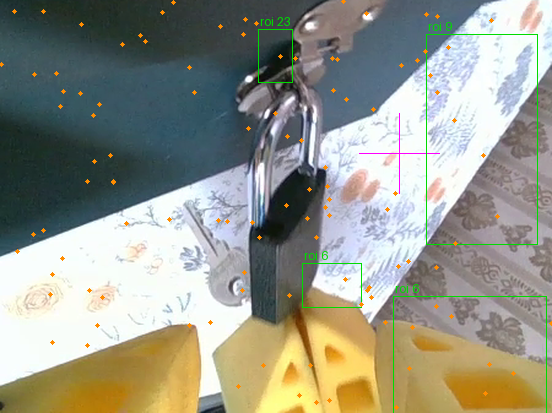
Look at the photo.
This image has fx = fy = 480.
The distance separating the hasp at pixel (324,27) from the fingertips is 6 cm.
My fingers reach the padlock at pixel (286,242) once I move 0 cm left, 1 cm up and 2 cm forward.
